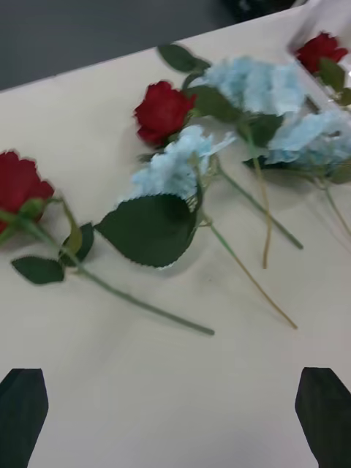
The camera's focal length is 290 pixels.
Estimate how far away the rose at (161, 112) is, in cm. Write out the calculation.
Actual size ≈ 7.4 cm
Edges: (146, 142), (174, 89)
Size in pixels = √((174 − 146)² + (142 − 89)²) = 60 px
Distance = focal length × actual size / size in pixels = 290 × 7.4 / 60 = 35.8 cm
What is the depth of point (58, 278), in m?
0.307
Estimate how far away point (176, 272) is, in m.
0.354
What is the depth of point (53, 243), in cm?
32.0
